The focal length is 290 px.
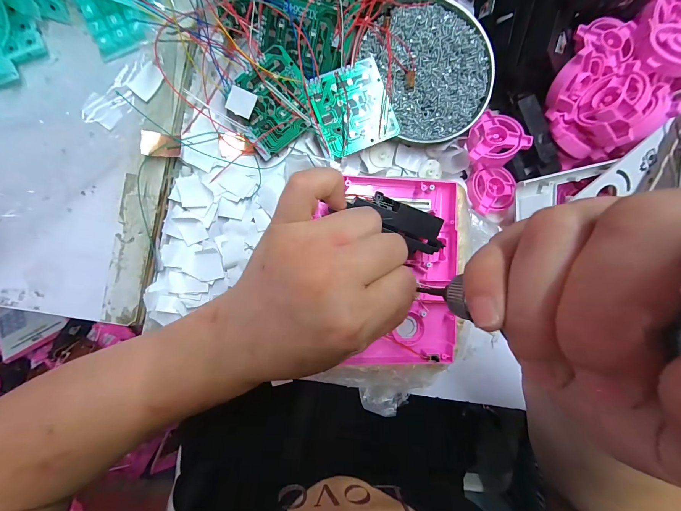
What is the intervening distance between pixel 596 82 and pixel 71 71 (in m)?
0.463

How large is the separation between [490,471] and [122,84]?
0.453 m

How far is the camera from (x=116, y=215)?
0.840 feet

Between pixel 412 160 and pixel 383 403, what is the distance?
235 mm

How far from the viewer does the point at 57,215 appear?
0.817 feet

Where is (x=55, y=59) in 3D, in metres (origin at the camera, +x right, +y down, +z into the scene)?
(-0.248, -0.171, 0.253)

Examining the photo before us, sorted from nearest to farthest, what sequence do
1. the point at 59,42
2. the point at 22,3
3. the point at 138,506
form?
the point at 22,3
the point at 59,42
the point at 138,506

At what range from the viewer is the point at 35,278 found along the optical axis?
0.252 metres

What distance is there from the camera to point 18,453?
0.161 meters

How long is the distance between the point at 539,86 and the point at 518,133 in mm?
41

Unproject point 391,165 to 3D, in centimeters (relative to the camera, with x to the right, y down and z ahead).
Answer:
(5.2, -9.1, 29.3)

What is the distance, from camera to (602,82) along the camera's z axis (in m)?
0.257

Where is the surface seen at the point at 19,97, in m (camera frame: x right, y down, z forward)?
(-0.271, -0.133, 0.245)

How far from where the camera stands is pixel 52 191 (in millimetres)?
248

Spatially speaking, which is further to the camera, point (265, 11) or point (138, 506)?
point (138, 506)

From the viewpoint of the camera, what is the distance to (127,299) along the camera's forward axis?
256mm

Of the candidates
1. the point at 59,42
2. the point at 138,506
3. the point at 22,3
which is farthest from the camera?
the point at 138,506

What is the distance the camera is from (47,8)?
0.794ft

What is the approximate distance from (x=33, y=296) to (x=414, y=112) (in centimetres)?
38.6

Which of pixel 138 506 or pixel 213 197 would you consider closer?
pixel 213 197

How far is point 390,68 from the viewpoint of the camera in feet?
0.927

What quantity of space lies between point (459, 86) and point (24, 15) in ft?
1.233
